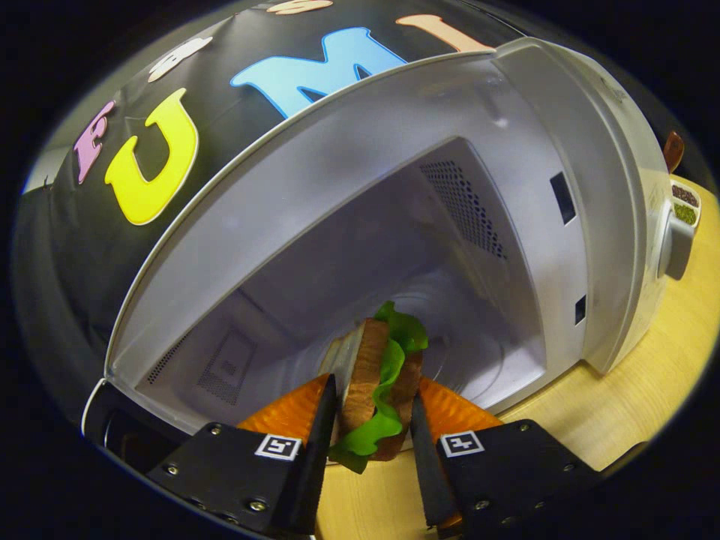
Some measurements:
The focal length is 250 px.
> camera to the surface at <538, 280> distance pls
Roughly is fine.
It's about 3 in away.
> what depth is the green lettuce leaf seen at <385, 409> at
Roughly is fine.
Somewhere near 4 in.
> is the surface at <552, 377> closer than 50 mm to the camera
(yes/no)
no
